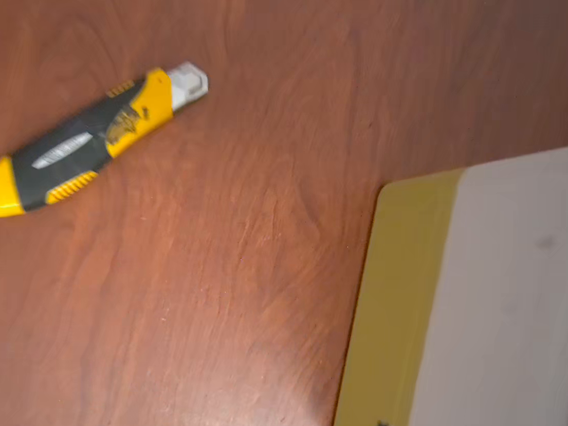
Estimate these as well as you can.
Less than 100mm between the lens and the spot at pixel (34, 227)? nope
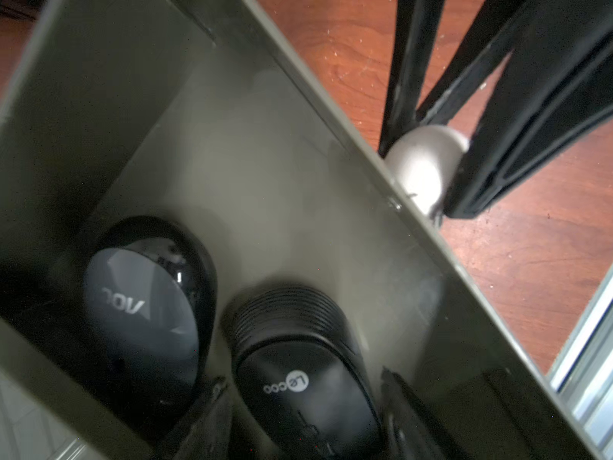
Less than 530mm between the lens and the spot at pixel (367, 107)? yep
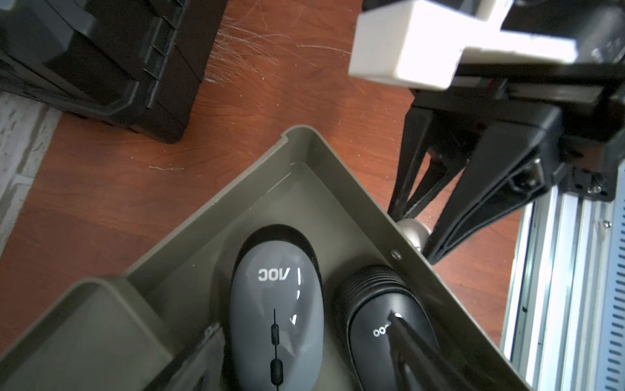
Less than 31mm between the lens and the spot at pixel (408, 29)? nope
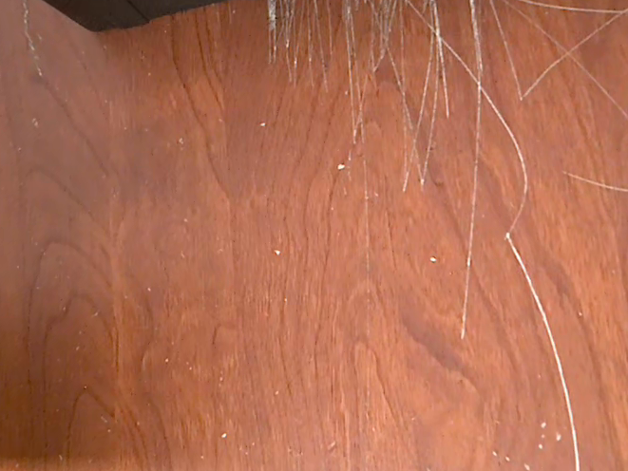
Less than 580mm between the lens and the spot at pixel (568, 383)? yep
